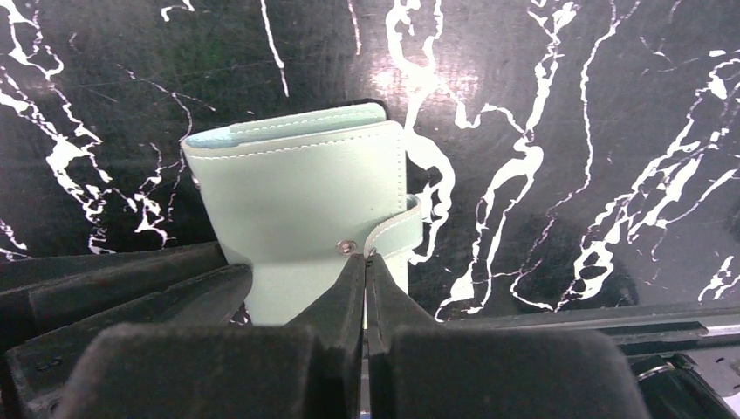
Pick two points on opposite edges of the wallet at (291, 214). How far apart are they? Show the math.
Real span ~ 7.8 cm
Edge pixels: (215, 235), (405, 184)
Span in pixels = sqrt((405 - 215)**2 + (235 - 184)**2) = 197 px
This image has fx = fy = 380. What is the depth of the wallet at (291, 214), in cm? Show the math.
Distance from the camera = focal length * real span / span in pixels = 380 * 7.8 / 197 = 15.0 cm
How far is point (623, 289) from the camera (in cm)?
22.8
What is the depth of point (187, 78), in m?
0.131
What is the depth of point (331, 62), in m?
0.134
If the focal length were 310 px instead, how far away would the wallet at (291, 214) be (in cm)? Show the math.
Distance from the camera = focal length * real span / span in pixels = 310 * 7.8 / 197 = 12.3 cm
